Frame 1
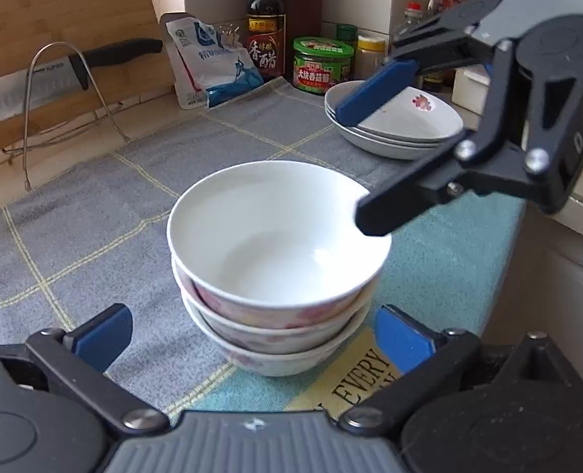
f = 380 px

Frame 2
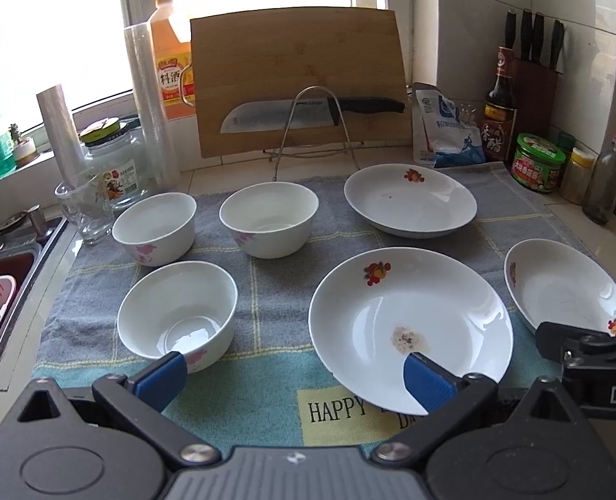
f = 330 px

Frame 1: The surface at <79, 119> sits 45 cm from the camera.
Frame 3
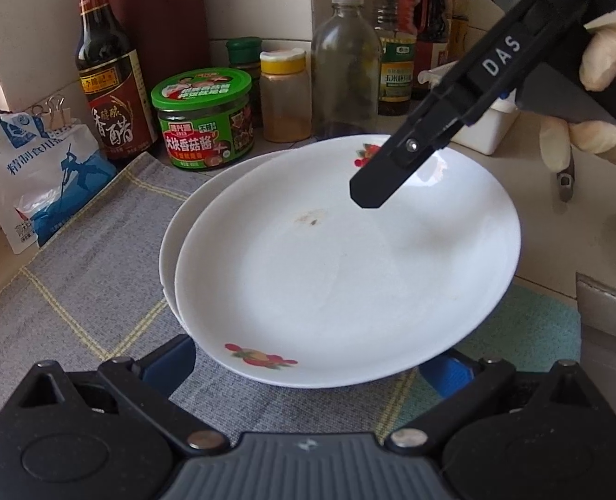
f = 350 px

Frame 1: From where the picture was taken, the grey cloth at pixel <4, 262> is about 25 cm away.
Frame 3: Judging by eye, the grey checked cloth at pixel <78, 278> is 22 cm from the camera.
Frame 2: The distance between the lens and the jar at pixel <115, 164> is 45 cm.
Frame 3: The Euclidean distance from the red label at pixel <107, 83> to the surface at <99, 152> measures 7 cm.
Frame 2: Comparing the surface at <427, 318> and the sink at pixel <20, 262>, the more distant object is the sink at pixel <20, 262>.
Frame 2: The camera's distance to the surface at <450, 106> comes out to 53 cm.
